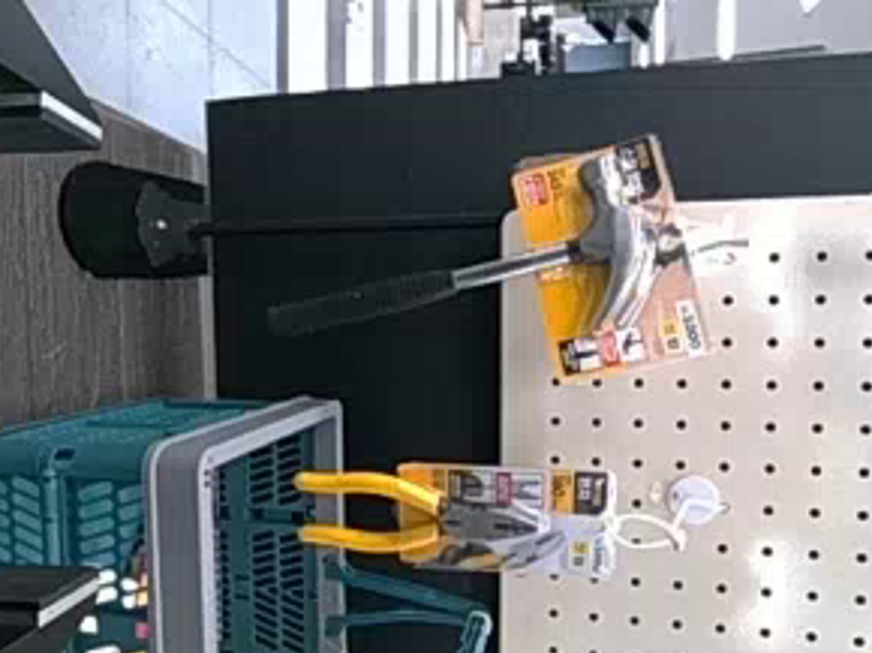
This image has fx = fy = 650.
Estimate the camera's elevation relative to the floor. 30.9cm.
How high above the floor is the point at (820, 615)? 48.8cm.
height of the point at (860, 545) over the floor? 51.1cm.
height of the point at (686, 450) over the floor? 40.1cm.
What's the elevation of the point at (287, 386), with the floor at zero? 8.4cm.
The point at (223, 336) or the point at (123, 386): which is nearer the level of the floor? The point at (123, 386).
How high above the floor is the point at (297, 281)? 9.6cm.
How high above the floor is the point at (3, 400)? 0.0cm.
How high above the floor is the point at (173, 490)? 13.9cm.
